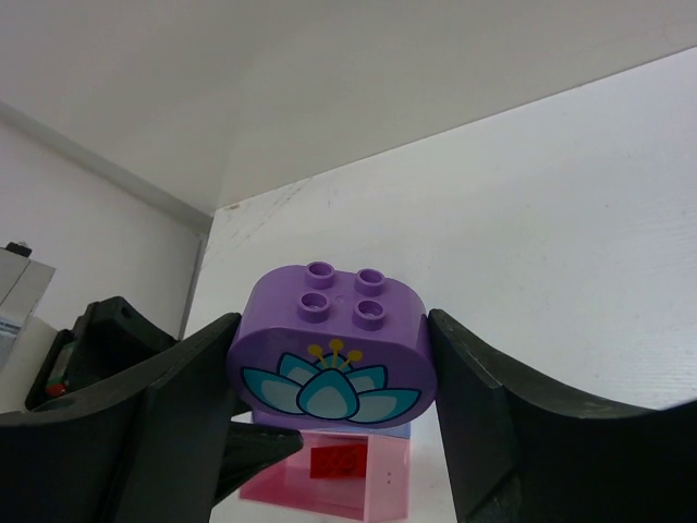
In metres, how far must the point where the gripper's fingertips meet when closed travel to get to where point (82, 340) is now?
0.138

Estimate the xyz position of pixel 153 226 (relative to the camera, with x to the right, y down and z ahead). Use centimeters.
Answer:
(-38.5, -7.5, 83.5)

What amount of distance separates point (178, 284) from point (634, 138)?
78.4cm

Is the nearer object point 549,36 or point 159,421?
point 159,421

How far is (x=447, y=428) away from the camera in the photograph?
0.388 feet

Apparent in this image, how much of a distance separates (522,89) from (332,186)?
0.297m

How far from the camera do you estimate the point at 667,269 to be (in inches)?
14.55

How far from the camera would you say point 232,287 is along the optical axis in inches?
28.30

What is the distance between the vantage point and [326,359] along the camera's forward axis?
0.384 feet

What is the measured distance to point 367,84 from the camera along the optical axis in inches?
20.19

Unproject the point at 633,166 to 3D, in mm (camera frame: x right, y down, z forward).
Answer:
(278, -97, 419)

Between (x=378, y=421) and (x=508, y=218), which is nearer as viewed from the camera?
(x=378, y=421)

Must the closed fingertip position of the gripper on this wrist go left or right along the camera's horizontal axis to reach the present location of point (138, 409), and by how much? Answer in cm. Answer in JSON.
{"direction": "left", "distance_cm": 3.3}

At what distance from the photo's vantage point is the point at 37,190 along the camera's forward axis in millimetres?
666

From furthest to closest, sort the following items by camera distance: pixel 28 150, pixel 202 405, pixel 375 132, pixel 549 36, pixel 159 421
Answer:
pixel 28 150, pixel 375 132, pixel 549 36, pixel 202 405, pixel 159 421

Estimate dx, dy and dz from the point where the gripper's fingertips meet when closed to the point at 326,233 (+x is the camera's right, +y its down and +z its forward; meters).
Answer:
(-0.031, -0.065, 0.488)

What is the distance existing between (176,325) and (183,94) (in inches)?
18.31

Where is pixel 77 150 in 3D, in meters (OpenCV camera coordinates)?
(-0.447, -0.186, 0.697)

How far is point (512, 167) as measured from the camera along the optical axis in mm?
498

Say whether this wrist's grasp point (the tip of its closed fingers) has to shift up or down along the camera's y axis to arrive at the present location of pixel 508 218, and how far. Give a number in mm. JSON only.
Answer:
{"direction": "up", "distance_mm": 70}

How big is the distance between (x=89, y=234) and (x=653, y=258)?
0.795 metres

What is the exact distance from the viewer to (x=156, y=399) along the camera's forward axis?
82mm

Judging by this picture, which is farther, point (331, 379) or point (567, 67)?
point (567, 67)

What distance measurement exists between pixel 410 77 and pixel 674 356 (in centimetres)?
38.1

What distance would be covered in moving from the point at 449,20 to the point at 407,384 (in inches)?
16.51

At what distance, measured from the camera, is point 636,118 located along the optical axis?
0.435 m

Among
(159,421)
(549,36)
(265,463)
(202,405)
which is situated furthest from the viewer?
(549,36)
